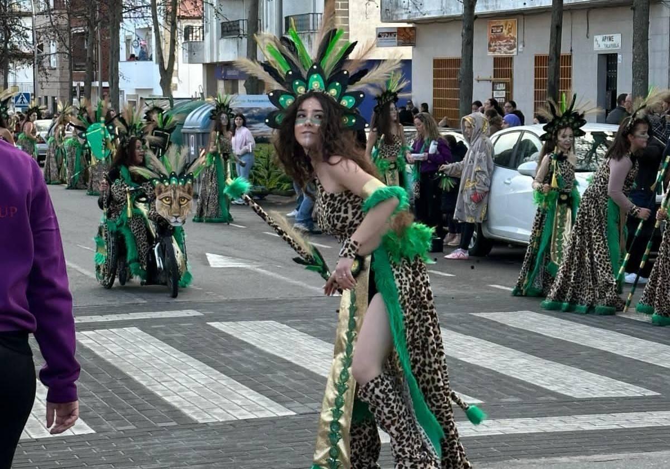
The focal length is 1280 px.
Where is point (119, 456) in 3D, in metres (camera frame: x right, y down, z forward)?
(-1.12, 1.16, 6.67)

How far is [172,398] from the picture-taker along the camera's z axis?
8.04 metres

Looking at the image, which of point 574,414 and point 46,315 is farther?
point 574,414

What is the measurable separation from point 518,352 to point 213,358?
2316 mm

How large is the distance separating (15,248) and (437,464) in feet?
7.95

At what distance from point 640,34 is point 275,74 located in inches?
565

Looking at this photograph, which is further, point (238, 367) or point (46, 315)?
point (238, 367)

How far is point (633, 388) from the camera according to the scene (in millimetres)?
8484

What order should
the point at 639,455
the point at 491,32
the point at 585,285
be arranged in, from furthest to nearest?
1. the point at 491,32
2. the point at 585,285
3. the point at 639,455

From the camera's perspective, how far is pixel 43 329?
3.65m

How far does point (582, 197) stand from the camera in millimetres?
11953

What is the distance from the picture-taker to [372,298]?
5.50m

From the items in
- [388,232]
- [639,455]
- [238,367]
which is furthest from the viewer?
[238,367]

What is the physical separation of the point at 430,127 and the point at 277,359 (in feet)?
26.8

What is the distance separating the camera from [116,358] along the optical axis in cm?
936

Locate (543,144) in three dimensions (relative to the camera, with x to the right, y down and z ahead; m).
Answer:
(2.20, -0.95, 13.48)

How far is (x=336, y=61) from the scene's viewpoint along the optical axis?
5.97 meters

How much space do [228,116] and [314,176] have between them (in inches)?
684

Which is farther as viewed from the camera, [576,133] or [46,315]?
[576,133]

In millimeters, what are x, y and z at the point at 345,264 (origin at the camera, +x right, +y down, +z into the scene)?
(45, 127, 5316)

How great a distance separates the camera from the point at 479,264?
15.7m

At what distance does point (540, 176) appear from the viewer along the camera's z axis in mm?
12461

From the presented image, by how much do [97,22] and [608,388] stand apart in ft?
153
